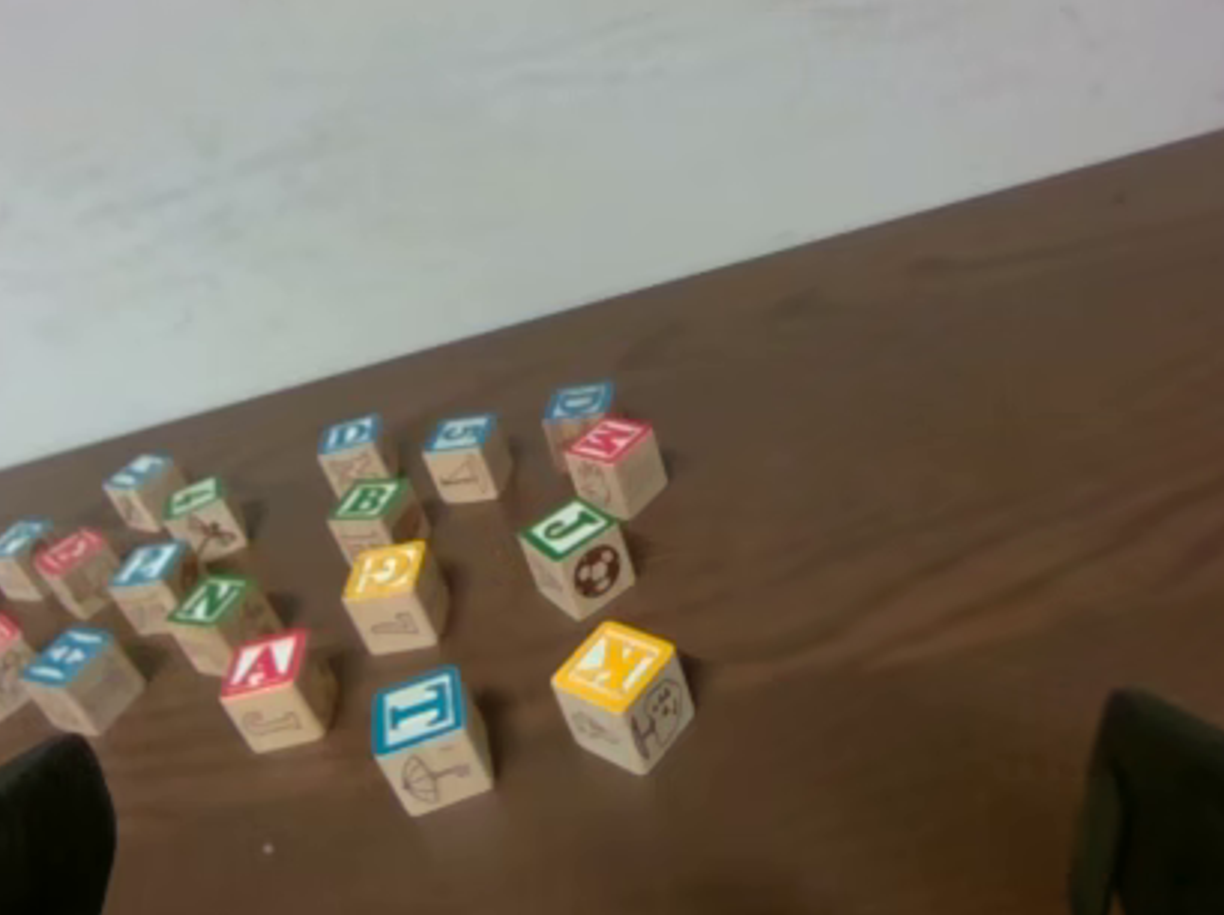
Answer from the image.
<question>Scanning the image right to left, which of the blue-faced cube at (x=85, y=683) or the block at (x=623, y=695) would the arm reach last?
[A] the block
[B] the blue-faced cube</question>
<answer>[B] the blue-faced cube</answer>
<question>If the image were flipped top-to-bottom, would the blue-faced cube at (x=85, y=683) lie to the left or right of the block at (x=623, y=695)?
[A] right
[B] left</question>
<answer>[B] left</answer>
